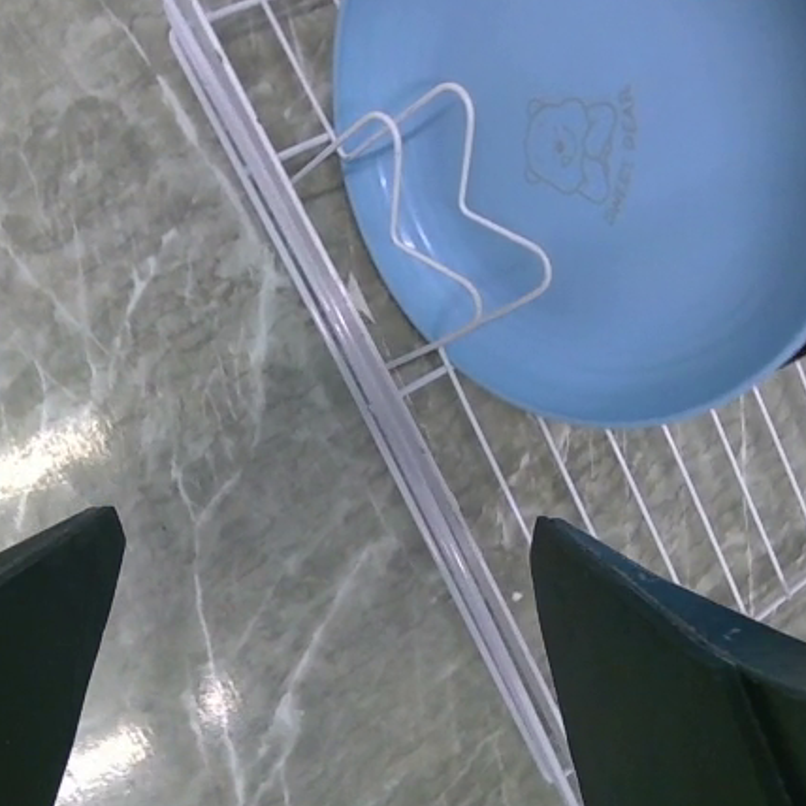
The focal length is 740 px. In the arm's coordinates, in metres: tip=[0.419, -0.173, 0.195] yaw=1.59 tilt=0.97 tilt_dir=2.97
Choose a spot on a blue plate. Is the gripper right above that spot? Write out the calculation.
Blue plate: pixel (684, 138)
Going straight down, the gripper lands at: (232, 508)
Offset right in the picture ~ 0.122 m
Offset up in the picture ~ 0.118 m
Picture right, in the arm's axes = (cos(yaw), sin(yaw)) = (cos(1.59), sin(1.59)) = (-0.019, 1.000)
Picture up, in the arm's axes = (-sin(yaw), cos(yaw)) = (-1.000, -0.019)
Move = offset right * picture right + offset up * picture up = 0.122 * (-0.019, 1.000) + 0.118 * (-1.000, -0.019) = (-0.120, 0.120) m
Goal = tip + move = (0.419, -0.173) + (-0.120, 0.120) = (0.299, -0.053) m
Length of the move = sqrt((-0.120)**2 + 0.120**2) = 0.170 m
Lined up (within 0.02 m)? 0.170 >= 0.02, so no
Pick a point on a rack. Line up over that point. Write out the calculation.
Rack: pixel (773, 543)
Going straight down, the gripper lands at: (232, 508)
Offset right in the picture ~ 0.292 m
Offset up in the picture ~ -0.019 m
Picture right, in the arm's axes = (cos(yaw), sin(yaw)) = (cos(1.59), sin(1.59)) = (-0.019, 1.000)
Picture up, in the arm's axes = (-sin(yaw), cos(yaw)) = (-1.000, -0.019)
Move = offset right * picture right + offset up * picture up = 0.292 * (-0.019, 1.000) + (-0.019) * (-1.000, -0.019) = (0.013, 0.292) m
Goal = tip + move = (0.419, -0.173) + (0.013, 0.292) = (0.432, 0.119) m
Length of the move = sqrt(0.013**2 + 0.292**2) = 0.292 m
Already lined up (within 0.02 m)? 0.292 >= 0.02, so no
